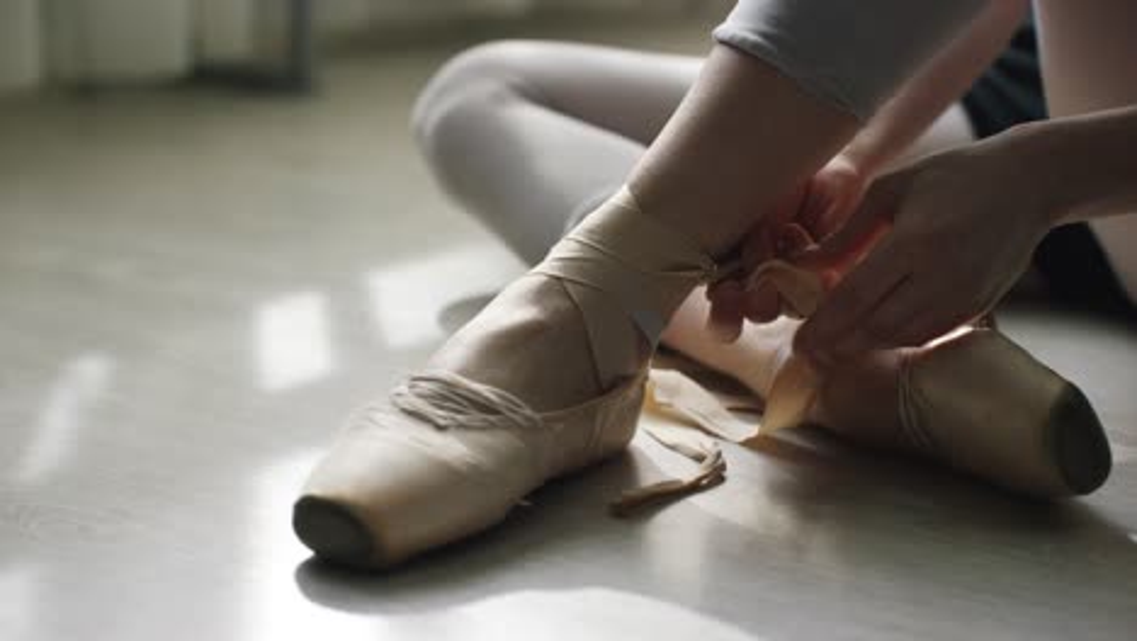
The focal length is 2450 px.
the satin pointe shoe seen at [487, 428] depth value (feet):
4.1
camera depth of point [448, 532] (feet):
4.0
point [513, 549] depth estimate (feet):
4.1
